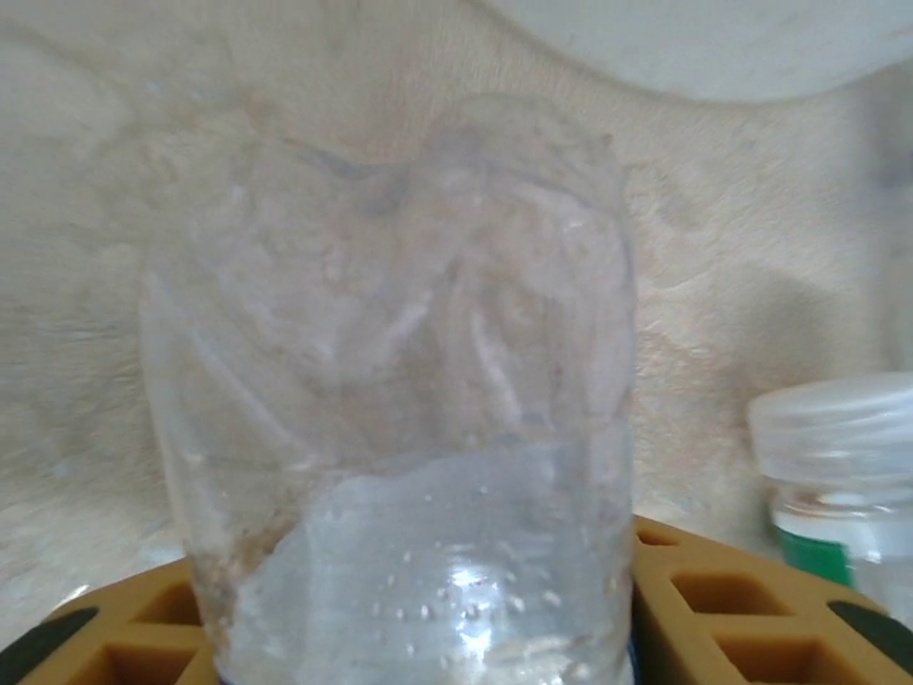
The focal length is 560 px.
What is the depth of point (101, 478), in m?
0.115
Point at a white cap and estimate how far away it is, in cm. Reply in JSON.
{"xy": [842, 431], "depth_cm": 12.2}
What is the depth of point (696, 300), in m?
0.146
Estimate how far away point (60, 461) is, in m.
0.114
